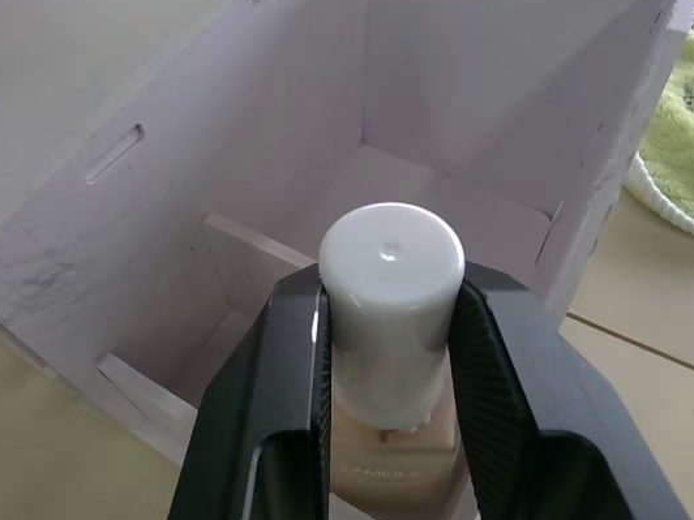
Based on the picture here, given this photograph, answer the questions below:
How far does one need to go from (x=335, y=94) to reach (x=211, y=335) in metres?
0.116

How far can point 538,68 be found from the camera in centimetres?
19.8

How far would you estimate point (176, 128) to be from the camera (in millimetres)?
150

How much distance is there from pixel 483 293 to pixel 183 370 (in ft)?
0.502

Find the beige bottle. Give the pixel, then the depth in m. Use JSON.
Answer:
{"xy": [392, 361], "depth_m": 0.091}

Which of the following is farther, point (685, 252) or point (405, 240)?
point (685, 252)

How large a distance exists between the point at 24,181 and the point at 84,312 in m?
0.043

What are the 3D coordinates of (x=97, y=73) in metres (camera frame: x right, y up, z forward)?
(-0.066, 0.049, 0.130)

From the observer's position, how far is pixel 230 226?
17.0 centimetres

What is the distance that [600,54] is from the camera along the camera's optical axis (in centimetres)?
18.3

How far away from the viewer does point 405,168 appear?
0.860 ft

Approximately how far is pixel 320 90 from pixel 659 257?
175 millimetres

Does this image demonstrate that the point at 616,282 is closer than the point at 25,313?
No

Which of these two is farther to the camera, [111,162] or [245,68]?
[245,68]

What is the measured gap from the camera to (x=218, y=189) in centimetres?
17.7

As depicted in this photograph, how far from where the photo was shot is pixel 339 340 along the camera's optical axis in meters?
0.092

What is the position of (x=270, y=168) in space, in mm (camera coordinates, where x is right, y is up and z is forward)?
(-30, 36, 201)

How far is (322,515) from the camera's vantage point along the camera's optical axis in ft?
0.217
